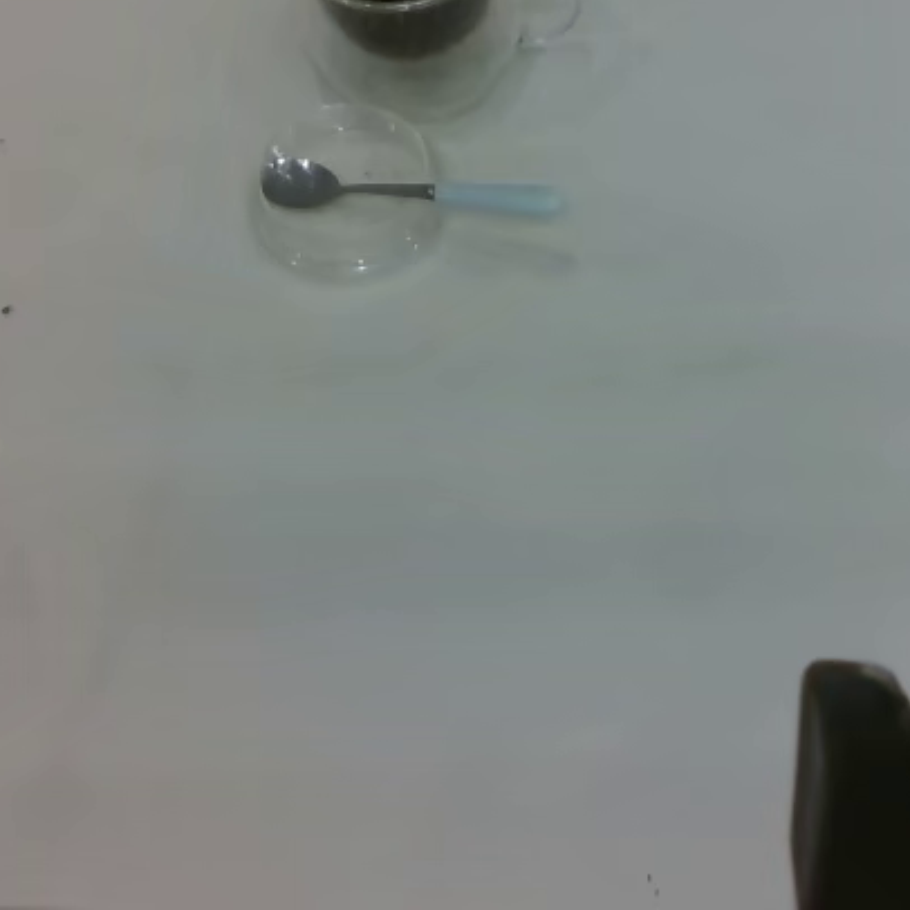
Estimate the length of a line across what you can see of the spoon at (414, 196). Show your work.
Actual span ≈ 12.6 cm
Opposite edges: (260, 177), (551, 214)
Span in pixels = √((551 − 260)² + (214 − 177)²) = 293 px
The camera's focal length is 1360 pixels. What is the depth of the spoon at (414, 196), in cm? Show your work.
Depth = focal length × actual span / span in pixels = 1360 × 12.6 / 293 = 58.5 cm
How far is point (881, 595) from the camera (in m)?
0.478
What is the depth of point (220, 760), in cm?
45.9
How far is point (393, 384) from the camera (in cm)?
53.0
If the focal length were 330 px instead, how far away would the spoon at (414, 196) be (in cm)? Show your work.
Depth = focal length × actual span / span in pixels = 330 × 12.6 / 293 = 14.2 cm
